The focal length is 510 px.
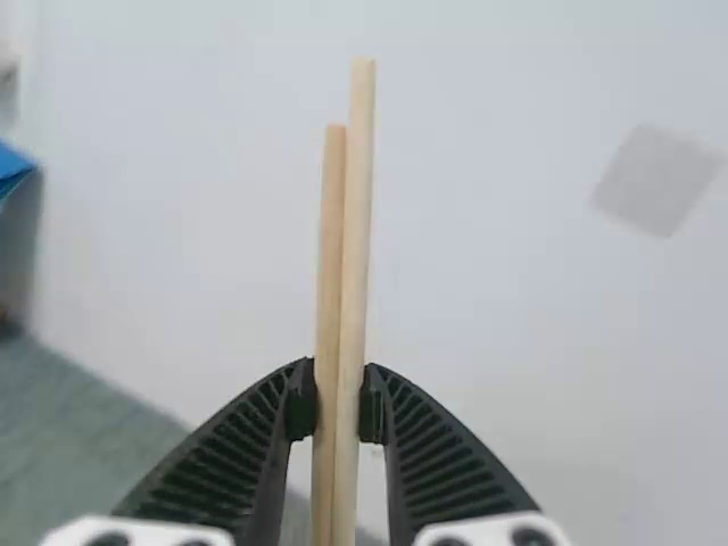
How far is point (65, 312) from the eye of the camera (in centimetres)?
52.7

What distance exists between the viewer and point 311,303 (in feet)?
1.422

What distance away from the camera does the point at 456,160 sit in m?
0.364

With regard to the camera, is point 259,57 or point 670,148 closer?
point 670,148

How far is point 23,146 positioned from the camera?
0.485 metres

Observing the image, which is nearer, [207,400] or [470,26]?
[470,26]

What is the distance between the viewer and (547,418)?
0.396 m

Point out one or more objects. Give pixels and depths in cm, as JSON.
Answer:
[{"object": "white wall", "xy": [546, 342], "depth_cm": 38.0}]

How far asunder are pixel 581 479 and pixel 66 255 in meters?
0.507

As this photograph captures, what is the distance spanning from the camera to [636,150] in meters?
0.328

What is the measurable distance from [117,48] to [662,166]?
0.424 metres

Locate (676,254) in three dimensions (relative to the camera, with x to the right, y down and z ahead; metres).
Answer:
(0.197, -0.013, 0.338)

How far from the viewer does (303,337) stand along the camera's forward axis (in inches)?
17.53

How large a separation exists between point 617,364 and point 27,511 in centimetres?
45.1

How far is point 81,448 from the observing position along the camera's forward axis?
1.468ft

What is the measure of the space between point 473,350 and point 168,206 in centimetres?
28.9

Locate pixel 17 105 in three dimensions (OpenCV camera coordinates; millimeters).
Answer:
(-332, -156, 474)

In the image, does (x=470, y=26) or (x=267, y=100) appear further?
(x=267, y=100)
